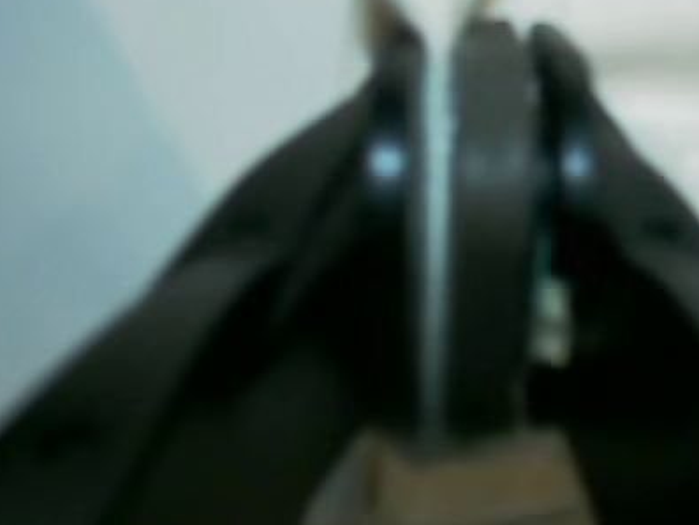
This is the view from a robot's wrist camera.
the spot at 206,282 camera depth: 83 mm.
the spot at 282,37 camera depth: 171 mm.
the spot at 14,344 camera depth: 220 mm.
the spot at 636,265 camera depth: 85 mm.
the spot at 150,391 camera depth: 71 mm.
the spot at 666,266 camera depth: 83 mm.
